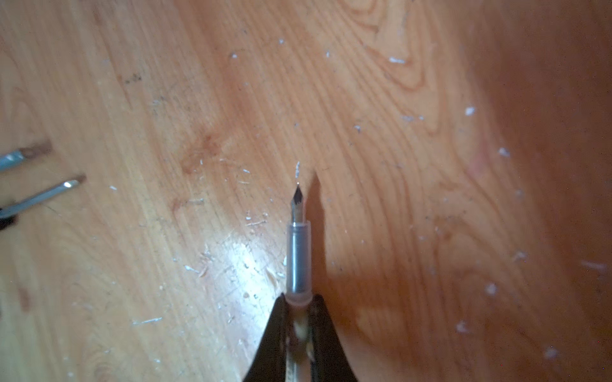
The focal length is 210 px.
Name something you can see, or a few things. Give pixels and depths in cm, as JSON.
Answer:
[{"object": "pen", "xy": [299, 251], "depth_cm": 9.0}]

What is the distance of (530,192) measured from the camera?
0.078 meters

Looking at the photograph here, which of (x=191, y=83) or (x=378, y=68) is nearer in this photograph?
(x=378, y=68)

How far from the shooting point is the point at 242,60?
105 millimetres

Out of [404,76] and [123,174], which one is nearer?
[404,76]

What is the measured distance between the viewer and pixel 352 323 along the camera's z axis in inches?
3.71

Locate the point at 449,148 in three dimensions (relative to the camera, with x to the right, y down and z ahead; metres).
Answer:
(0.059, -0.014, 0.084)

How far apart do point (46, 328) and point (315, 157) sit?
0.211 meters

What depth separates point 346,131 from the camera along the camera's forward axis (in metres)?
0.094

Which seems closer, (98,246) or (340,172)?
(340,172)

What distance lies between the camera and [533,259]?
78 mm

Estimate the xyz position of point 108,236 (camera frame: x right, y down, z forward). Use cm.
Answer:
(-11.5, 2.9, 12.9)

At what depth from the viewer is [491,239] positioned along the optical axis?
0.267 feet

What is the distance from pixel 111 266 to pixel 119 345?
1.76 inches

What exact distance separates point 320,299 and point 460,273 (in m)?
0.056

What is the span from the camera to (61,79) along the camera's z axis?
13.5cm

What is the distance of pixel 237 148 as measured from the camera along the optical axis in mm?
107

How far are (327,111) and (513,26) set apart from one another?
0.238 ft
